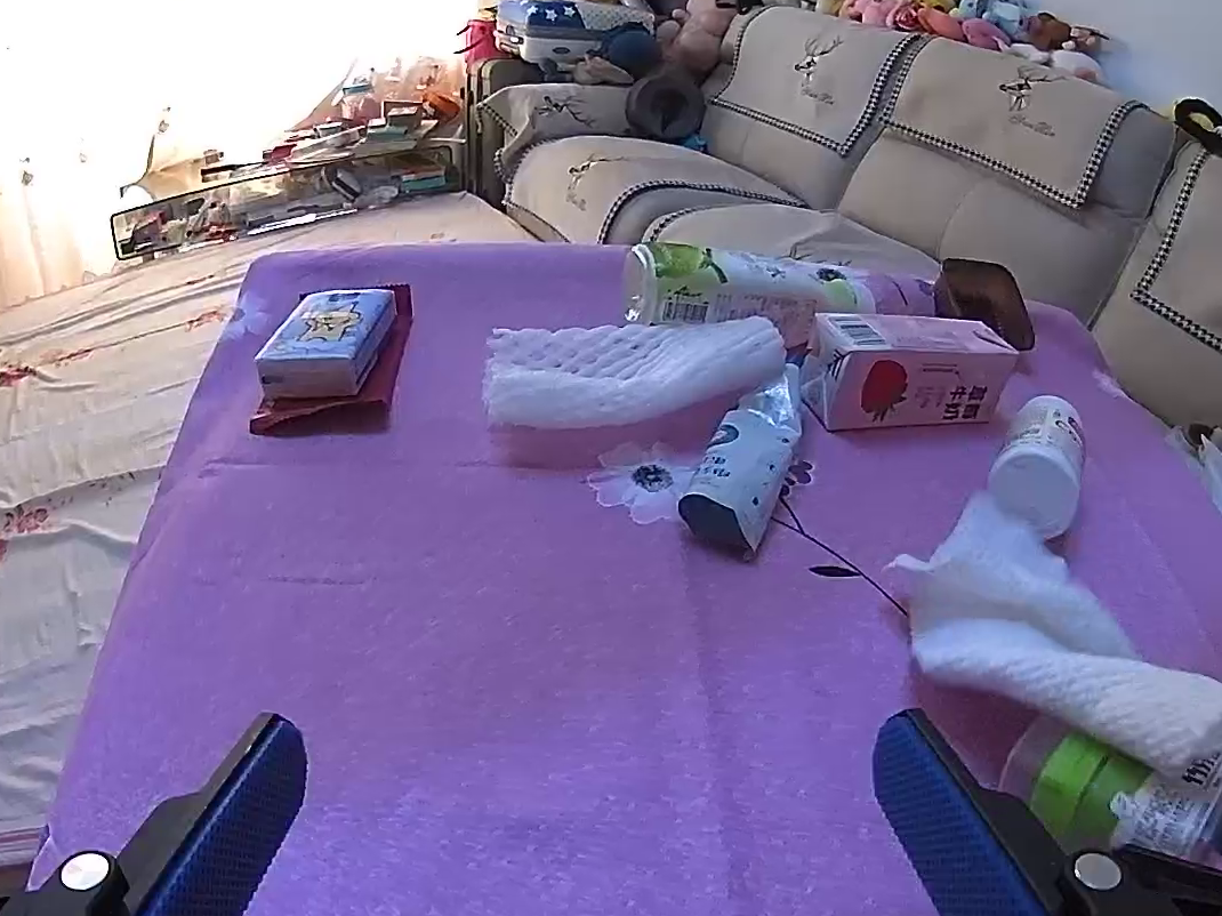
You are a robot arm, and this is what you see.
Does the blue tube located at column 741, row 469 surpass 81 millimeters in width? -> No
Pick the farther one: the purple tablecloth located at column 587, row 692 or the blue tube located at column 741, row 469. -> The blue tube
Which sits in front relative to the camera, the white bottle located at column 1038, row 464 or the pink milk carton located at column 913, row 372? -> The white bottle
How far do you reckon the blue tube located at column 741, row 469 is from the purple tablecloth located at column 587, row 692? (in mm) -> Around 110 millimeters
